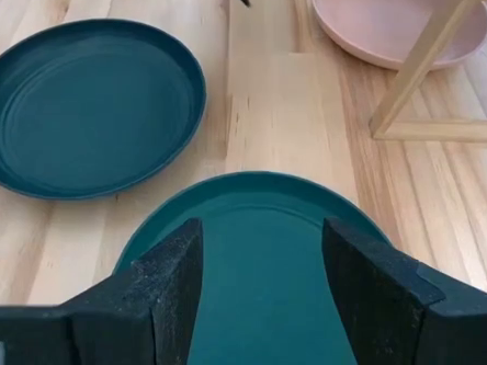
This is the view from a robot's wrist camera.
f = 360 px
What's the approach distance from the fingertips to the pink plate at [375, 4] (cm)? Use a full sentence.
To be level with the pink plate at [375, 4], the gripper must still advance 37.9 cm.
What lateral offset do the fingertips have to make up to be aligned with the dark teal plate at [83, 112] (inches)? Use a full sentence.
I need to move sideways to line up with the dark teal plate at [83, 112], and the move is 5.7 in to the left.
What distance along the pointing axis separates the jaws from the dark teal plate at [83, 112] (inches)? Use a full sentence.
Looking down the gripper's axis, the fingertips are behind the dark teal plate at [83, 112] by 8.7 in.
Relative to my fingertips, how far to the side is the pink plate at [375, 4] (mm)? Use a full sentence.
The left/right displacement of the pink plate at [375, 4] relative to the tool tip is 162 mm to the right.
